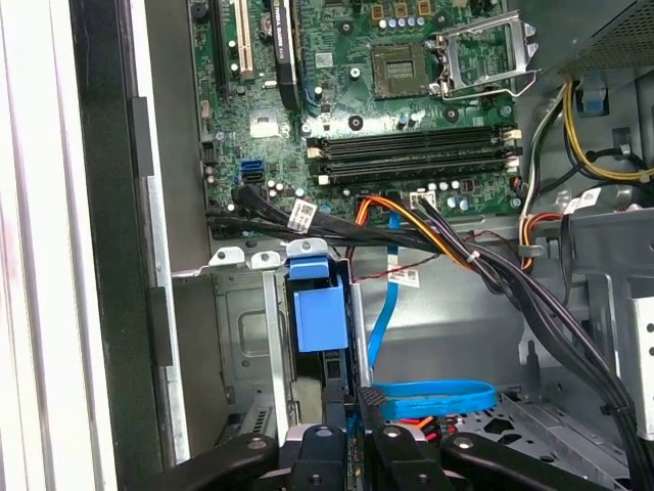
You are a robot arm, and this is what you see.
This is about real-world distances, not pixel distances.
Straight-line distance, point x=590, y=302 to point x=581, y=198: 10.9 centimetres.
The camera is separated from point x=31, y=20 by 15.6 centimetres.
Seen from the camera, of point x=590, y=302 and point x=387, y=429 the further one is point x=590, y=302.
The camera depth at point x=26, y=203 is 15.8 centimetres.
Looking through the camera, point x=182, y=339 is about 23.1 centimetres away.
